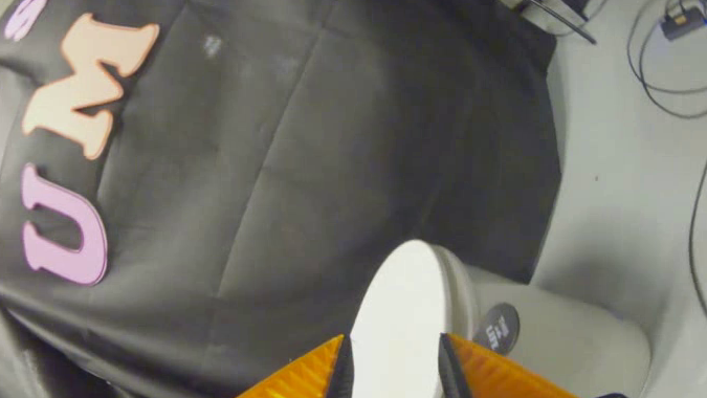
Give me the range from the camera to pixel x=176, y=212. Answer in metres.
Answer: Roughly 0.601 metres
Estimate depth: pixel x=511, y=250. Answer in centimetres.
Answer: Roughly 58.9 centimetres
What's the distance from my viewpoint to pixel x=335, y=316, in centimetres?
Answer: Roughly 61.2 centimetres
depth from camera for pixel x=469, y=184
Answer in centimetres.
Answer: Roughly 60.0 centimetres
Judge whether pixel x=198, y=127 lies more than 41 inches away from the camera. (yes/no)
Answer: No
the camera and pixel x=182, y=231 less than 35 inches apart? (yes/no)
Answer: Yes
